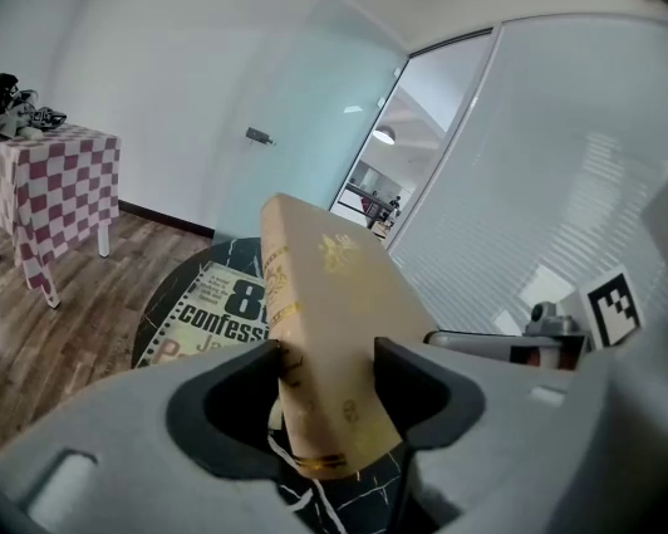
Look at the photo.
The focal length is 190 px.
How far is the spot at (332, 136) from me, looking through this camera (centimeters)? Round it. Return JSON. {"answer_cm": 133}
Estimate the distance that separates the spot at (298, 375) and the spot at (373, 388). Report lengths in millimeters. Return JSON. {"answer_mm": 50}
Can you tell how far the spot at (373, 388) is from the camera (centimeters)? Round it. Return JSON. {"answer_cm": 11}
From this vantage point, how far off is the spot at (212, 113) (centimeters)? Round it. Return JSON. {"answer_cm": 95}
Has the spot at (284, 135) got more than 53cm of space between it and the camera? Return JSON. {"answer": true}
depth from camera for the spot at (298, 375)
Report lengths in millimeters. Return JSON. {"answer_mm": 101}
